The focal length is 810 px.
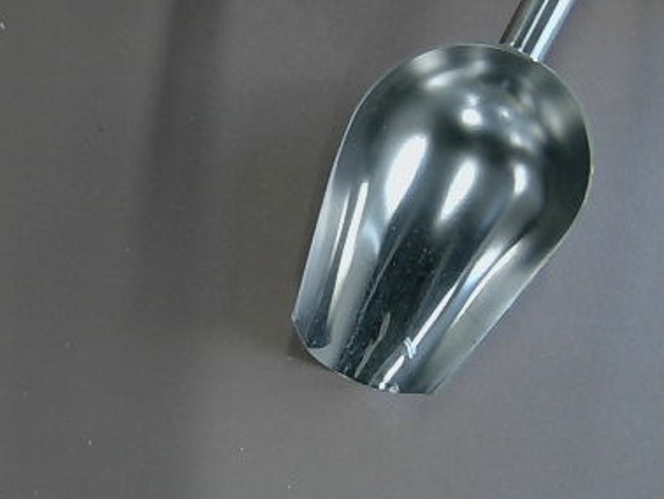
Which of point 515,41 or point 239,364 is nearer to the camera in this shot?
point 515,41

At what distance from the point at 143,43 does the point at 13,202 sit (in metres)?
0.092

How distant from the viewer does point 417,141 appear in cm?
34.0

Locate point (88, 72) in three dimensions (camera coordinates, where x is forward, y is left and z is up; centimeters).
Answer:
(35.9, 10.9, 7.9)

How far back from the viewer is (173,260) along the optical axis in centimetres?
35.6

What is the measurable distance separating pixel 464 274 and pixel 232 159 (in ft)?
0.369

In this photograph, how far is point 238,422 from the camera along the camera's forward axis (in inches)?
13.90

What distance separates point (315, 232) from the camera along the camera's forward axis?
0.335 metres

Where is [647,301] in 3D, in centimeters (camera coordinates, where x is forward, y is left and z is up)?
(37.0, -13.7, -2.3)

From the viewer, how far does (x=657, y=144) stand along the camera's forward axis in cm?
37.4

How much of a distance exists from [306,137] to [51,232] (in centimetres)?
12.1

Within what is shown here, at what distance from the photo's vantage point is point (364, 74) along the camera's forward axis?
368 mm

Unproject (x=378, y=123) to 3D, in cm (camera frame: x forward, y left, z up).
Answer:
(33.0, -1.8, 5.0)

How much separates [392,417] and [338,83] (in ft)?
0.490

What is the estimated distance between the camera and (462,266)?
34.1cm

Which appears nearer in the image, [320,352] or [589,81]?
[320,352]

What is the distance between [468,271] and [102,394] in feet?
0.546

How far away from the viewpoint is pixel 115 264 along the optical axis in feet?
1.161

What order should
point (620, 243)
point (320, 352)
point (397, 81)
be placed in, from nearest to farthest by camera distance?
point (397, 81) → point (320, 352) → point (620, 243)

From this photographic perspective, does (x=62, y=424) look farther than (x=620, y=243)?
No

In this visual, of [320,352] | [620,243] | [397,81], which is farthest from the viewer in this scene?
[620,243]

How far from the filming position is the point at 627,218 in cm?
37.1

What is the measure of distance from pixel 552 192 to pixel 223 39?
0.155 meters
